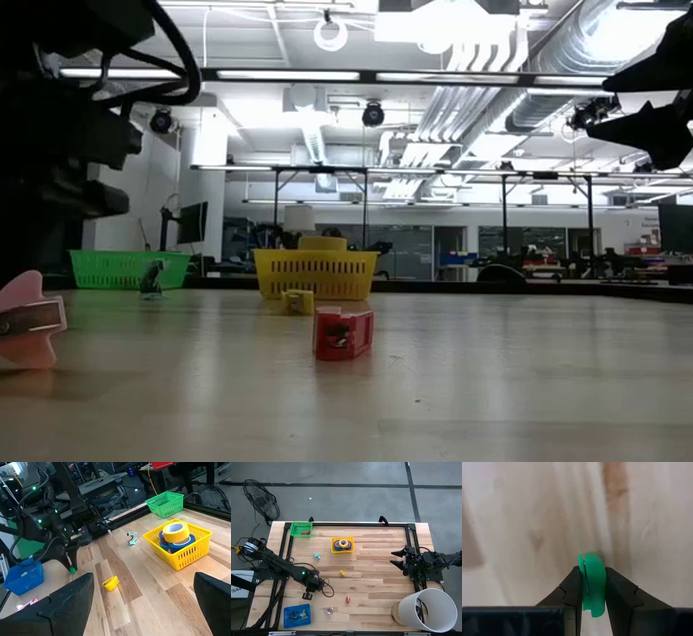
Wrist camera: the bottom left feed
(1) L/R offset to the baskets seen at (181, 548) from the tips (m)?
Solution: 0.105 m right or so.
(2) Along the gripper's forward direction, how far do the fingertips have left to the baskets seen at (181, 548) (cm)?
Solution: Approximately 27.3 cm.
